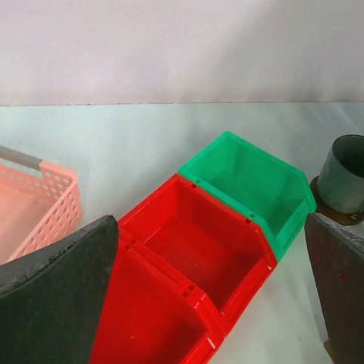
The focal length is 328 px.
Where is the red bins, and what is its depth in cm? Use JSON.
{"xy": [193, 249], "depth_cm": 47.0}
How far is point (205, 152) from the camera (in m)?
0.491
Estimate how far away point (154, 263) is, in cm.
36.7
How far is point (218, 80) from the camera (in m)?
0.679
